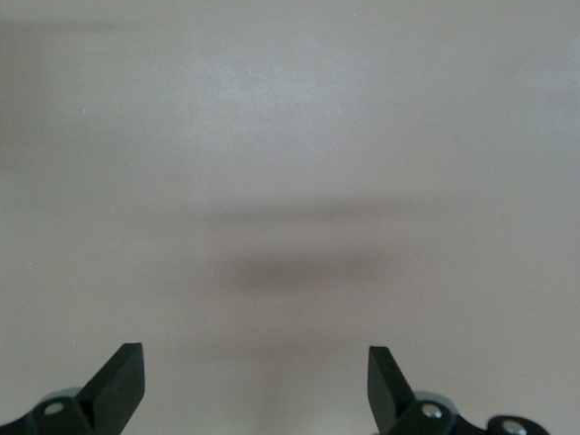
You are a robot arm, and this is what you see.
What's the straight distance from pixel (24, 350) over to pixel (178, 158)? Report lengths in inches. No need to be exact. Approx. 16 in
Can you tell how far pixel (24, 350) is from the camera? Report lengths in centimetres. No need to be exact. Approx. 59 cm
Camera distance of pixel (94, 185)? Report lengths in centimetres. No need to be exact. Approx. 55 cm
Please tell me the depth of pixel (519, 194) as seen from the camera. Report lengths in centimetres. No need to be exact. Approx. 57 cm
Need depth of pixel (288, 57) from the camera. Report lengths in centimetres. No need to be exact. Approx. 52 cm
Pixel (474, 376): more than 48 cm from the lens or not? Yes
